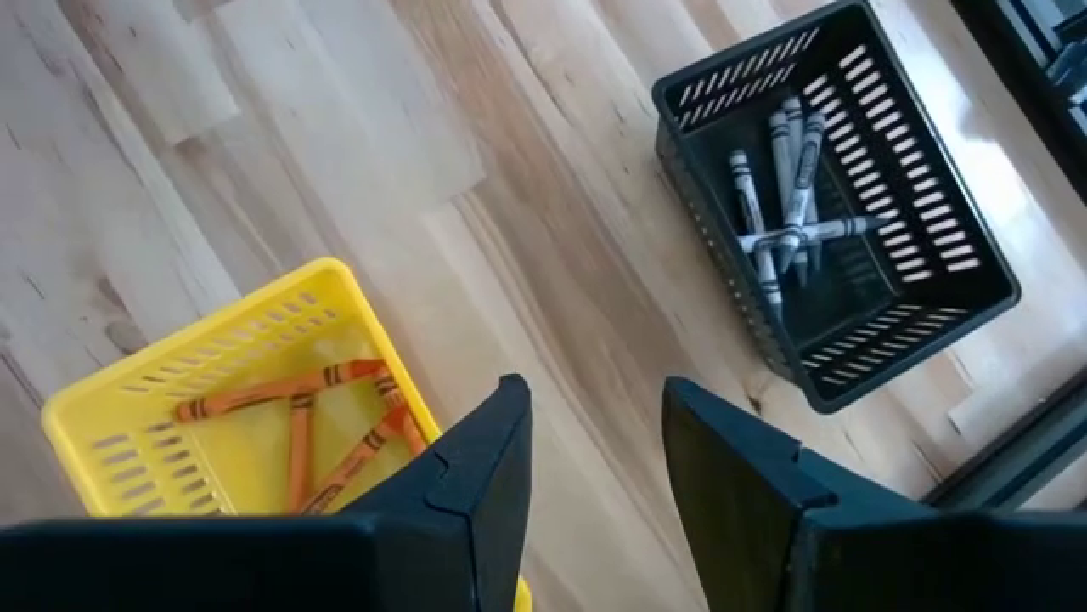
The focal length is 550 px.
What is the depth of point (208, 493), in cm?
23.3
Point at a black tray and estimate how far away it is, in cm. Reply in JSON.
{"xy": [918, 281], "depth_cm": 27.6}
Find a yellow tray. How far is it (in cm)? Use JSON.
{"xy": [106, 413], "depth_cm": 19.9}
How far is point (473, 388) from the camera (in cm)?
26.0
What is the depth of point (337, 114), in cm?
26.4
